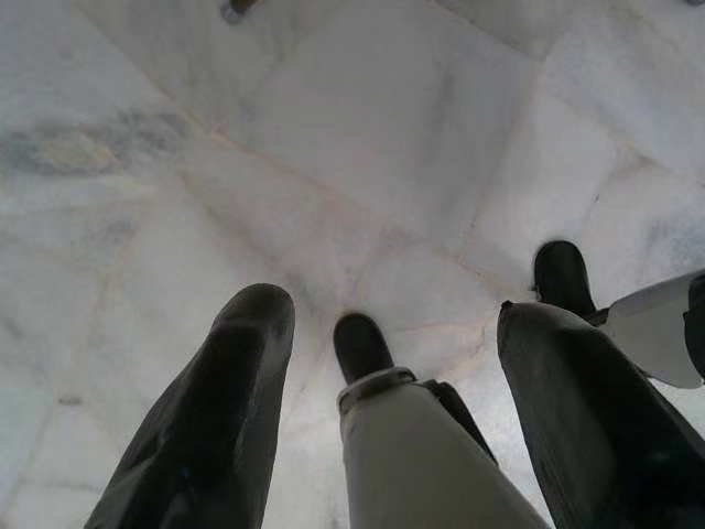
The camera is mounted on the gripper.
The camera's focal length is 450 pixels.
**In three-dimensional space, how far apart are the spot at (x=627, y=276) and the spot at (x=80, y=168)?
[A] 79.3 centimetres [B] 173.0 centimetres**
A

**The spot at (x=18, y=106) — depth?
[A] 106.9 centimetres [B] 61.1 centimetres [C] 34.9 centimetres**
B

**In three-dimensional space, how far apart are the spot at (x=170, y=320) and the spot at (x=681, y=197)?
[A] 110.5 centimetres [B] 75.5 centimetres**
B

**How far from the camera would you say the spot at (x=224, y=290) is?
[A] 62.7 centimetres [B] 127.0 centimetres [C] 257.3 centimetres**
A

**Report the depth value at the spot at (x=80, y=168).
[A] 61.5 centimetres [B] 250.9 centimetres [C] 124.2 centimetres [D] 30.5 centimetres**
A

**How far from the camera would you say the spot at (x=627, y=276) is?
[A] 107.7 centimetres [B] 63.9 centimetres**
B

